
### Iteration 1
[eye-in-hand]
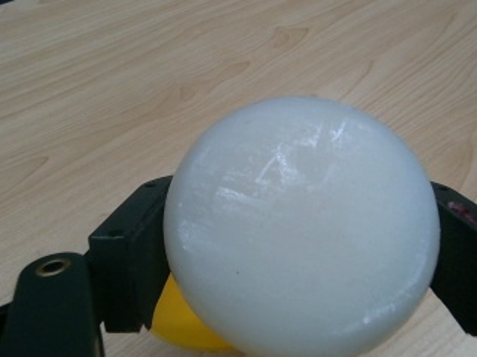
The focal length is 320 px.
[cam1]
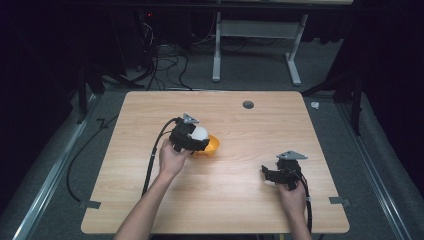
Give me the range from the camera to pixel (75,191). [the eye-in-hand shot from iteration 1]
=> 21.0 cm.
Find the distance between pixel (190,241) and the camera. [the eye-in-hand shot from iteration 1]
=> 6.7 cm.

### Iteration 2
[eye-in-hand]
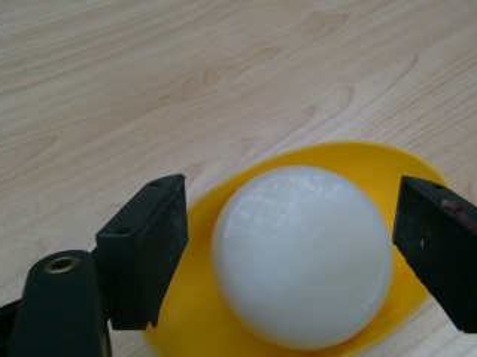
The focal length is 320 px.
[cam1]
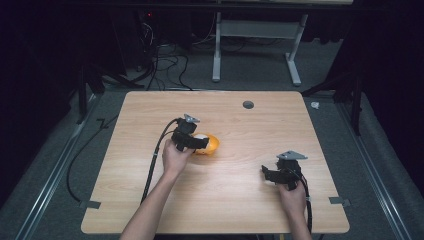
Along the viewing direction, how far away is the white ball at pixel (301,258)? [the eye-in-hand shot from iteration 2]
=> 10.3 cm.
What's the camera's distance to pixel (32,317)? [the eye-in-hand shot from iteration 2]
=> 5.4 cm.
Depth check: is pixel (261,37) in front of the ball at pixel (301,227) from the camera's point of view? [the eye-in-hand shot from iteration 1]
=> No.
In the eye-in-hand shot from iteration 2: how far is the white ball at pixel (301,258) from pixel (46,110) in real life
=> 19.2 cm.
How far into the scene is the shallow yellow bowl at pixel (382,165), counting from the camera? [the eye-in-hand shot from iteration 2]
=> 13.8 cm.
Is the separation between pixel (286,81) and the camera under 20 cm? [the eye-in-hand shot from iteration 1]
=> No.
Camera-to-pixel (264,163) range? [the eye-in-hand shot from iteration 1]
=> 6.8 cm.
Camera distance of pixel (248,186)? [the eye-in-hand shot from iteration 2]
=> 12.1 cm.
